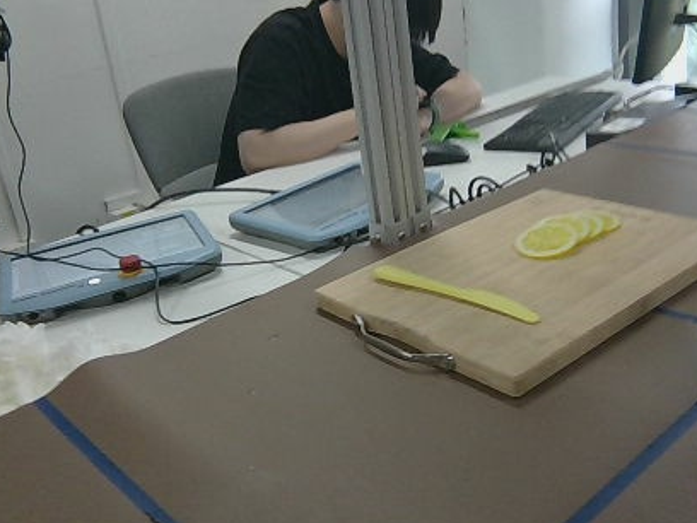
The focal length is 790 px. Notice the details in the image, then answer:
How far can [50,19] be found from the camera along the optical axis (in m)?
2.416

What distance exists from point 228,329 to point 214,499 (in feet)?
0.765

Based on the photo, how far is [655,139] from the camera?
1.075 meters

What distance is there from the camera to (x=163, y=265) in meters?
1.076

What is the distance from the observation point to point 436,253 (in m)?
0.763

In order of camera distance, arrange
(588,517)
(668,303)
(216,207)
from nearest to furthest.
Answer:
(588,517)
(668,303)
(216,207)

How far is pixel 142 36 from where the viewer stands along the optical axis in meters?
2.614

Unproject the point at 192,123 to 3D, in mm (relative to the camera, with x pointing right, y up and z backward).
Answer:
(-384, 339, -1950)

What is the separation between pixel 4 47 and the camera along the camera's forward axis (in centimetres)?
117.8

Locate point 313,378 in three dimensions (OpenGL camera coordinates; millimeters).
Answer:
(-27, -90, -618)

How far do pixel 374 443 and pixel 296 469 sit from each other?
0.054 metres

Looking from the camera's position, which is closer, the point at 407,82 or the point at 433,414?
the point at 433,414

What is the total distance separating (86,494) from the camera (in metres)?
0.525

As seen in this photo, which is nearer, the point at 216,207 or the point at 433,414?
the point at 433,414

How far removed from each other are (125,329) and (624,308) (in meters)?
0.615

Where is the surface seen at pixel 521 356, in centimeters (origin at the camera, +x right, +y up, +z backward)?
(12.5, -6.8, -57.2)

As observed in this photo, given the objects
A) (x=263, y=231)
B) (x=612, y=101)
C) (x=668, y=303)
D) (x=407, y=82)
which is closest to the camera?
(x=668, y=303)

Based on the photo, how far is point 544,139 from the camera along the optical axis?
1442 millimetres

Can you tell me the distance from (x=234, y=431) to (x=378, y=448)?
0.107 metres

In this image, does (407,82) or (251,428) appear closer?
(251,428)

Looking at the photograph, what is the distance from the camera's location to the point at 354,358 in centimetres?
64.0

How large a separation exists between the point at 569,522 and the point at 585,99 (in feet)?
4.565

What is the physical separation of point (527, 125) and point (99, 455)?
46.90 inches
